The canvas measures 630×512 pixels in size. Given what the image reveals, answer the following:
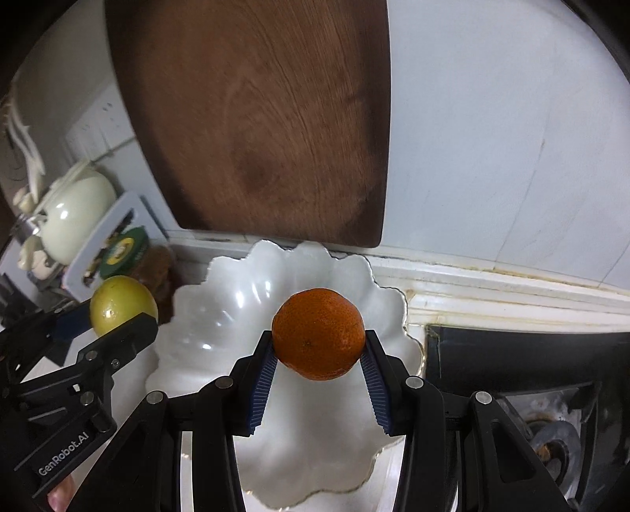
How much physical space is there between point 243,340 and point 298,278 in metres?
0.103

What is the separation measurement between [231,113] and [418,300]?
0.953 feet

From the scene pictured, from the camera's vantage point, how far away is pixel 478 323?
25.5 centimetres

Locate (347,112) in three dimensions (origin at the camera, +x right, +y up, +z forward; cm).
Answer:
(2.0, 10.9, 14.0)

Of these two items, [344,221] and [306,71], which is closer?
[306,71]

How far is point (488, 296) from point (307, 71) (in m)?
0.325

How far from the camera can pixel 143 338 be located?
10.3cm

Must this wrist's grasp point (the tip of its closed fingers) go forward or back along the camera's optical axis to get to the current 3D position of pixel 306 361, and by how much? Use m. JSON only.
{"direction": "back", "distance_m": 0.031}

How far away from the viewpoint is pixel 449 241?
9.56 inches

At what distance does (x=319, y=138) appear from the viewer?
162mm

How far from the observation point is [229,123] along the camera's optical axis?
16.5 cm

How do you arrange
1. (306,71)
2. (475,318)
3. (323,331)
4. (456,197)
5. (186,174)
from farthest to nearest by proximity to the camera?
(475,318), (186,174), (456,197), (306,71), (323,331)

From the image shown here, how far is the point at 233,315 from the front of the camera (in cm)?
29.1

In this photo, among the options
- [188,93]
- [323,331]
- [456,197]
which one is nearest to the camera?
[323,331]

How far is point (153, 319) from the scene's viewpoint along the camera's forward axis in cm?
11.0

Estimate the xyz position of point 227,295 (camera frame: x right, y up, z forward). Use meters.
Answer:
(-0.113, -0.031, 0.288)

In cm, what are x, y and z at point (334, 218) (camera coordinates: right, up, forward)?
(1.5, 4.7, 21.9)

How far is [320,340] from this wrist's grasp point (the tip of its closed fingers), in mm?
33

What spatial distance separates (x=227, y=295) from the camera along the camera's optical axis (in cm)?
28.9

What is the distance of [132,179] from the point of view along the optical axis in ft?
0.917

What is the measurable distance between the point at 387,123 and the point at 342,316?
5.18 inches

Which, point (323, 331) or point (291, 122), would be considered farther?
point (291, 122)

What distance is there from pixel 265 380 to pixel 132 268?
0.218 meters

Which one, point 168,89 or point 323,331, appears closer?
point 323,331

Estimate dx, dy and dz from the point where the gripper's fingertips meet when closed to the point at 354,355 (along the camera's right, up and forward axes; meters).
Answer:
(0.014, 0.001, -0.031)

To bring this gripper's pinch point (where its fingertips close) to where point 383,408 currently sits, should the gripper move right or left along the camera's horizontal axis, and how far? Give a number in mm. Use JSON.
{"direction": "right", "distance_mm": 21}

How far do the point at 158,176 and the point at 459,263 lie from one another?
14.90 inches
